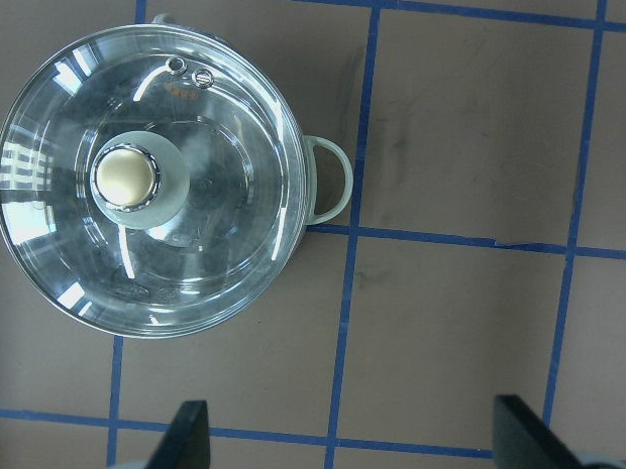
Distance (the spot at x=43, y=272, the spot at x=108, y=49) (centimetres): 18.3
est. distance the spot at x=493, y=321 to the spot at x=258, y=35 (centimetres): 39.6
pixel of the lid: x=220, y=195
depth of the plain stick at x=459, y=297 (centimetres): Can't see any plain stick
